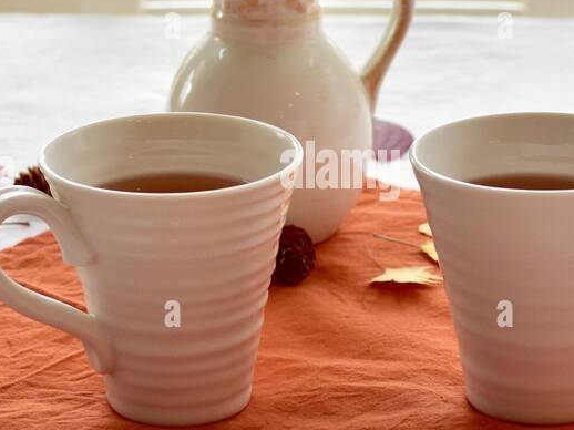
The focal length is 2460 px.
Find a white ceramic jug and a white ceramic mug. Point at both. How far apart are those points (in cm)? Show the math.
White ceramic jug: pixel (291, 67), depth ≈ 108.9 cm
White ceramic mug: pixel (557, 255), depth ≈ 90.4 cm
Gap across the image ≈ 13.0 cm
Depth gap = 108.9 - 90.4 = 18.5 cm
Total distance = sqrt(gap across the image^2 + depth gap^2) = sqrt(13.0^2 + 18.5^2) = 22.6 cm
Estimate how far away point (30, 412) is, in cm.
94.2
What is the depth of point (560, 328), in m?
0.913
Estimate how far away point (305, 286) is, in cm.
106.2
